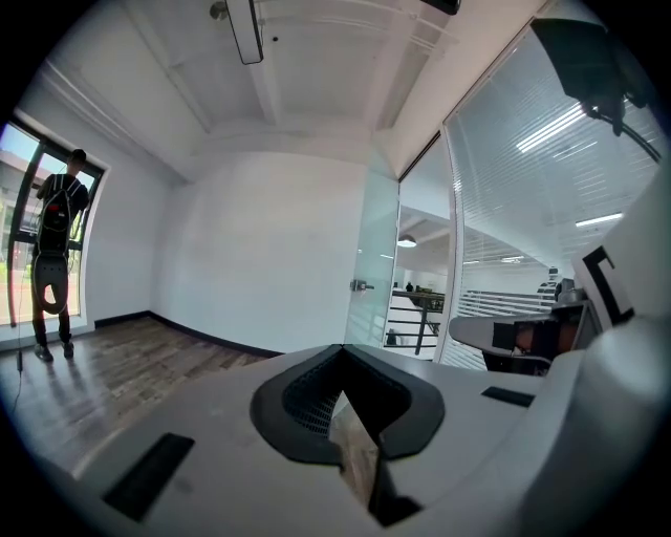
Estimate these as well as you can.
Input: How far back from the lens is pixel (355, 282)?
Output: It's about 95.6 centimetres away.
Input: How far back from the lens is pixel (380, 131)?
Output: It's about 187.9 centimetres away.
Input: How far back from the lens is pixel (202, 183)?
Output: It's about 159.1 centimetres away.
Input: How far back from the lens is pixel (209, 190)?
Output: It's about 159.7 centimetres away.
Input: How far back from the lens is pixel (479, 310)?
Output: It's about 59.5 centimetres away.
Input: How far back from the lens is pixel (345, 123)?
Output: It's about 183.3 centimetres away.
